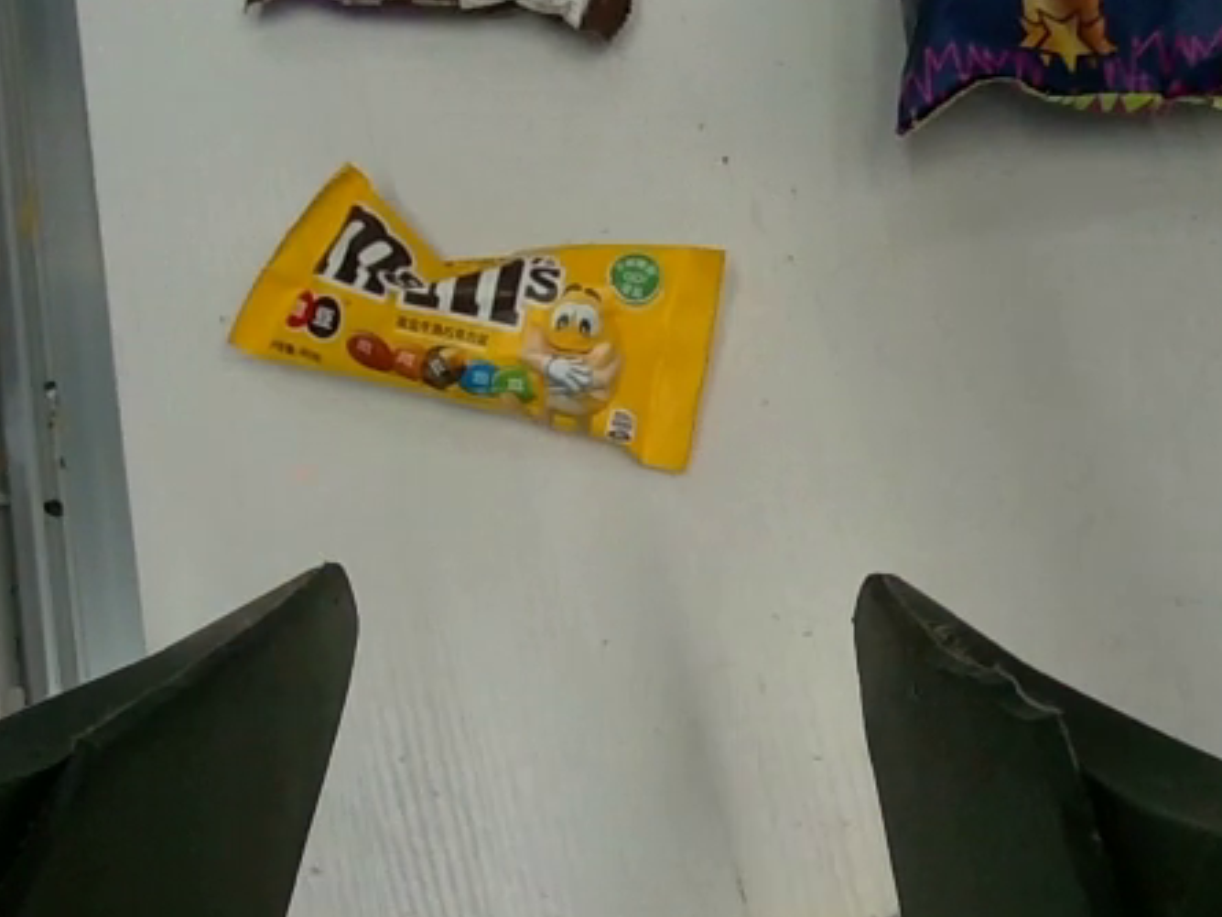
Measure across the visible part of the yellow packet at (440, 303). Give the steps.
Physical size ~ 13.5 cm
Endpoints: (266, 264), (706, 363)
Apparent size = sqrt((706 - 266)**2 + (363 - 264)**2) = 451 px
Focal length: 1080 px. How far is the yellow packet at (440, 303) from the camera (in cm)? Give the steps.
Depth = focal length * physical size / apparent size = 1080 * 13.5 / 451 = 32.3 cm
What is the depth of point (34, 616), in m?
0.33
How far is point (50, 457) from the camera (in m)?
0.34
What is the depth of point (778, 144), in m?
0.35
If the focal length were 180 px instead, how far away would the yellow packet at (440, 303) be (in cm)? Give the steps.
Depth = focal length * physical size / apparent size = 180 * 13.5 / 451 = 5.4 cm
